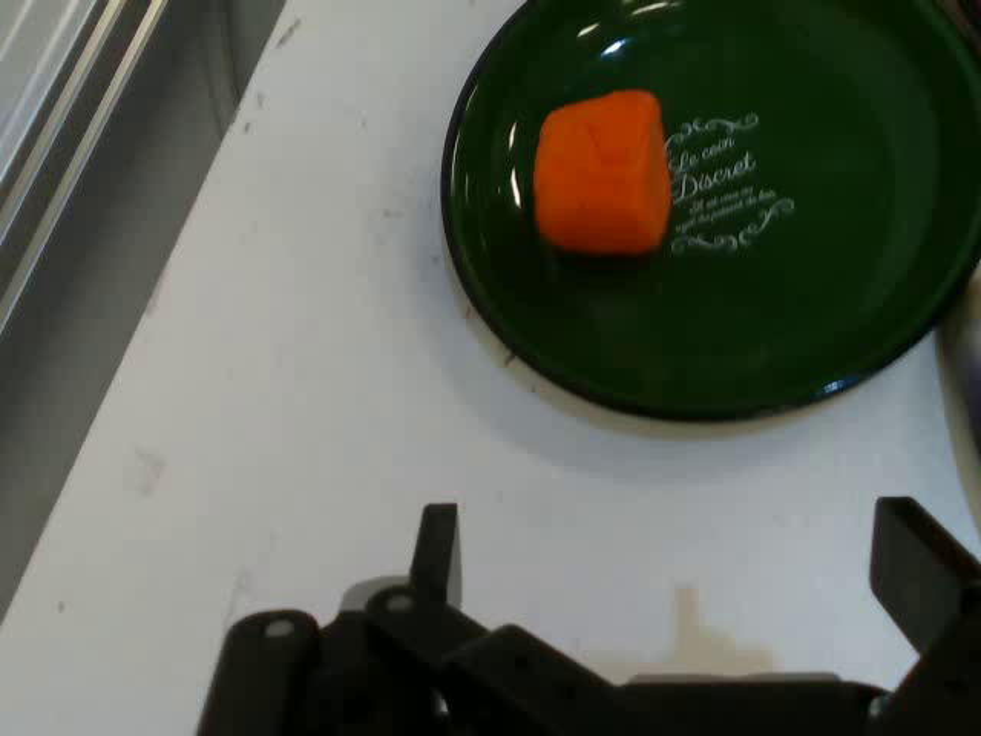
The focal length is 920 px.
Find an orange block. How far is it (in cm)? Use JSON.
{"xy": [601, 164], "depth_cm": 36.2}
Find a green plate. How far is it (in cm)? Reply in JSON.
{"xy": [822, 118], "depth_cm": 40.4}
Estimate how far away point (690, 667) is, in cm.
36.0
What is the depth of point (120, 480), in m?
0.44
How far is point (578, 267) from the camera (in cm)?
41.0
